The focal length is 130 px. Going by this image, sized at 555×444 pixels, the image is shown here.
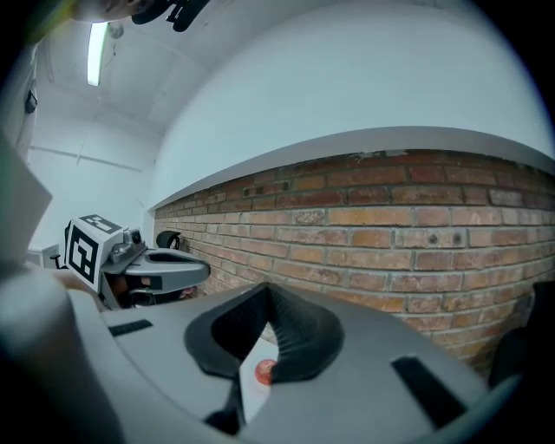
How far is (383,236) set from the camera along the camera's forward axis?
28.1 cm

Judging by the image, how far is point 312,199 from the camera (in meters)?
0.39

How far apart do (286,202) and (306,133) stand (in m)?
0.22

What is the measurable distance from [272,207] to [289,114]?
29.9cm

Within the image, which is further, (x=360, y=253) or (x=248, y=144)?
(x=248, y=144)

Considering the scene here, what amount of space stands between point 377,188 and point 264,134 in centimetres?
34.4

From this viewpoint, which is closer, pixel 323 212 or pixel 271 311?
pixel 271 311

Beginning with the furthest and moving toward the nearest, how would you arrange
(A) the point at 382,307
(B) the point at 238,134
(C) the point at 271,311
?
(B) the point at 238,134, (A) the point at 382,307, (C) the point at 271,311

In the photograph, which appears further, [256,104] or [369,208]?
[256,104]

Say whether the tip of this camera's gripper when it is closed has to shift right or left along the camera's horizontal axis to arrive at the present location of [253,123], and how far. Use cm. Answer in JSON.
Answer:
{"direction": "left", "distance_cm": 6.9}

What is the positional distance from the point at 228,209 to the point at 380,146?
0.61 meters

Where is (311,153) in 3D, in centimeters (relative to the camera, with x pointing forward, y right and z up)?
(32.1, 9.1, 18.0)

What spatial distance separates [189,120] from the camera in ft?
2.48

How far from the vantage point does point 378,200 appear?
0.29 meters

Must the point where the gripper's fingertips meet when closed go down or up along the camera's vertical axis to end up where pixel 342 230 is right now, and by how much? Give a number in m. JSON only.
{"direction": "up", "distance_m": 0.027}

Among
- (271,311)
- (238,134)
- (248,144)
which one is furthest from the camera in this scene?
(238,134)

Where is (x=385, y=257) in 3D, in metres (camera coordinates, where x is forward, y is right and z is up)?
(0.272, 0.274, -0.093)

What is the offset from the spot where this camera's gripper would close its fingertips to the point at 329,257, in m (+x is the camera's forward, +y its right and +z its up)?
(0.244, 0.153, -0.050)

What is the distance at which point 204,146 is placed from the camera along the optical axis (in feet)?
1.70

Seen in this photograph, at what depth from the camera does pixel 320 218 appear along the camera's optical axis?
37.6cm

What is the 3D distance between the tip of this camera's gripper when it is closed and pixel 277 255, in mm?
338

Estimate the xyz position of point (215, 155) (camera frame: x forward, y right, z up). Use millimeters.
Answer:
(454, -242, 255)

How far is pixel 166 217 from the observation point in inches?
45.67

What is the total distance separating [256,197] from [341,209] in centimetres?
31.6

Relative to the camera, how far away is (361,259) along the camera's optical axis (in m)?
0.30

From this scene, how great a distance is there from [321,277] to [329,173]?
0.31 metres

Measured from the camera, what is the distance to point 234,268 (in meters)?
0.54
